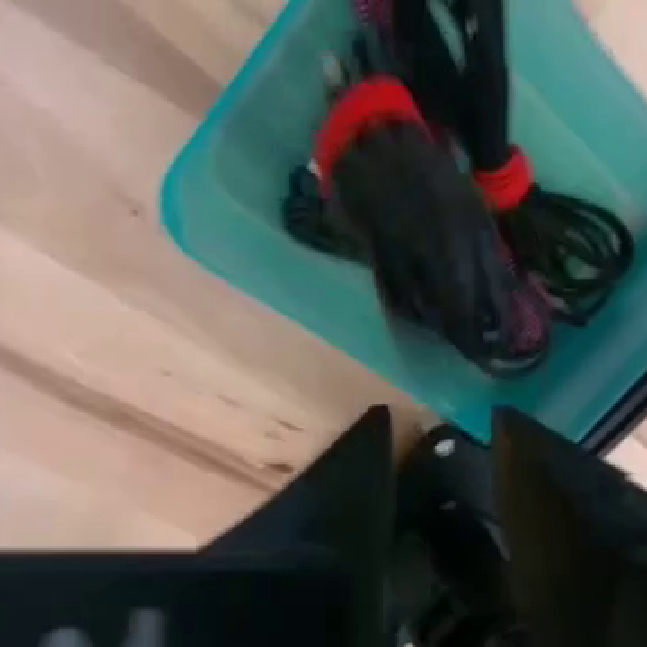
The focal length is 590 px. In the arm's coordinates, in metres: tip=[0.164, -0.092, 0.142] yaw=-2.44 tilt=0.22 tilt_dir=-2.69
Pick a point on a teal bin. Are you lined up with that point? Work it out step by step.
Teal bin: pixel (238, 200)
Going straight down, the gripper lands at: (343, 226)
Gap right in the picture ≈ -0.042 m
Gap up in the picture ≈ 0.013 m
Picture right, in the arm's axes = (cos(yaw), sin(yaw)) = (cos(-2.44), sin(-2.44)) = (-0.764, -0.645)
Picture up, in the arm's axes = (-sin(yaw), cos(yaw)) = (0.645, -0.764)
Move = gap right * picture right + gap up * picture up = -0.042 * (-0.764, -0.645) + 0.013 * (0.645, -0.764) = (0.040, 0.017) m
New position = tip + move = (0.164, -0.092) + (0.040, 0.017) = (0.204, -0.075) m
Length of the move = sqrt(0.040^2 + 0.017^2) = 0.043 m
Lined up (within 0.02 m)? 0.043 >= 0.02, so no
